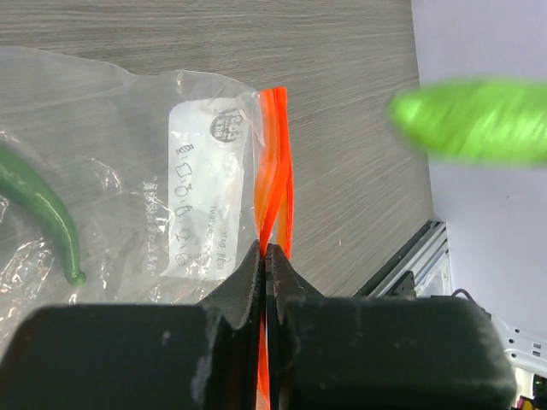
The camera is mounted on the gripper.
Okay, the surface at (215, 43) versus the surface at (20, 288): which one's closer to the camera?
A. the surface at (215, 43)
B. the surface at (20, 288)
B
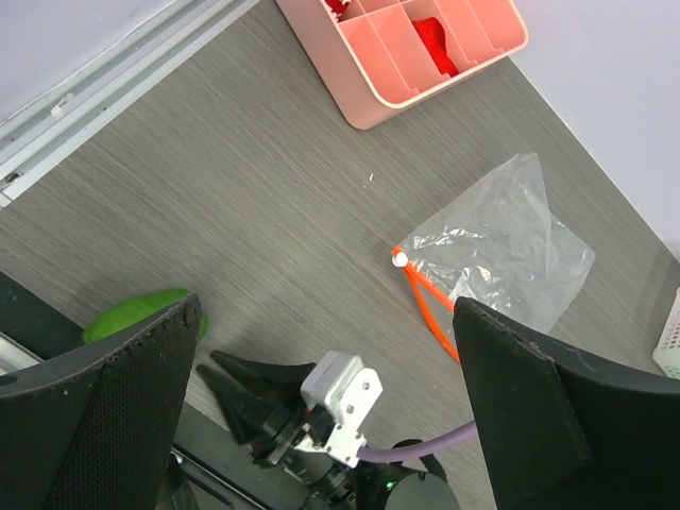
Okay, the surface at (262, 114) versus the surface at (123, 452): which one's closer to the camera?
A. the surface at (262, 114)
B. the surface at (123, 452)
B
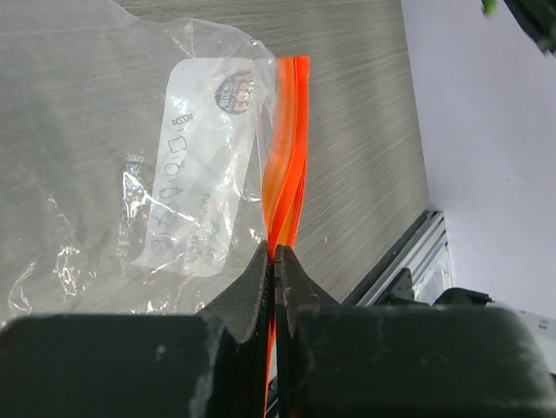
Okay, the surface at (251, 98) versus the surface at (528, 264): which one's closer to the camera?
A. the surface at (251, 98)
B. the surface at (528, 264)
A
